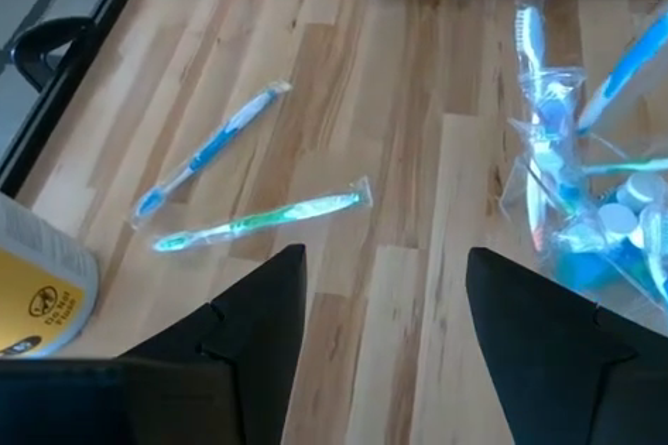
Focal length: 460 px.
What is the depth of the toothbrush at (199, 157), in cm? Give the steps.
Physical span ~ 20.3 cm
Endpoints: (132, 218), (284, 82)
Span in pixels = sqrt((284 - 132)**2 + (218 - 82)**2) = 204 px
Depth = focal length * physical span / span in pixels = 460 * 20.3 / 204 = 45.8 cm
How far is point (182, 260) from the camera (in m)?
0.402
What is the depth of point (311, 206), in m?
0.412
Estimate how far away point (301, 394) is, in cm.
34.1
